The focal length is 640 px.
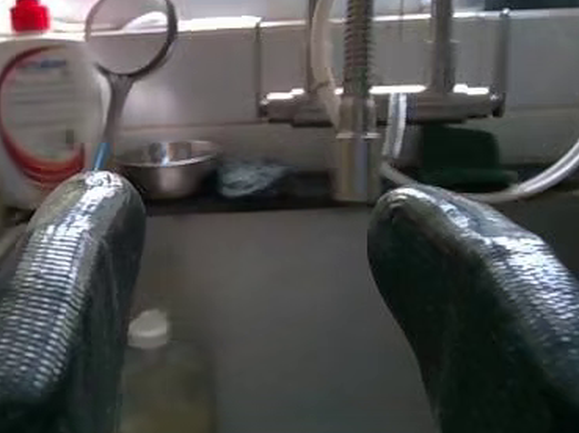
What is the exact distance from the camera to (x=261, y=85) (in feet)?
1.644

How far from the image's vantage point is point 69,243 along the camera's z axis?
6.9cm

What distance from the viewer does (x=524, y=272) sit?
0.070 m

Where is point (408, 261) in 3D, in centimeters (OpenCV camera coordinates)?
(1.7, 0.6, 9.4)

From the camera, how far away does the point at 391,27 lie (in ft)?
1.672

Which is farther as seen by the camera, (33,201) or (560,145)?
(560,145)

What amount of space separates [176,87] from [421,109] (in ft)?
0.650

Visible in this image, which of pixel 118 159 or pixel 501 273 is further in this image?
pixel 118 159

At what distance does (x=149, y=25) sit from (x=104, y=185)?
43.8 centimetres

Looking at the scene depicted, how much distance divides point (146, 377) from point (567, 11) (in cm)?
45.1

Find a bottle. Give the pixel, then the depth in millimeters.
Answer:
(157,425), 466 millimeters

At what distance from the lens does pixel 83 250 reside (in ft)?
0.227

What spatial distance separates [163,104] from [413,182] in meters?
0.212

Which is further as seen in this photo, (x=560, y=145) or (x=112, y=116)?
(x=560, y=145)

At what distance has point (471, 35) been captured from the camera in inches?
19.44

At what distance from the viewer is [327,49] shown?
0.466m

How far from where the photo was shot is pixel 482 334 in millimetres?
72

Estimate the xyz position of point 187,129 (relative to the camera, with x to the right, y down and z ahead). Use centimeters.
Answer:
(-8.7, -7.4, 52.3)
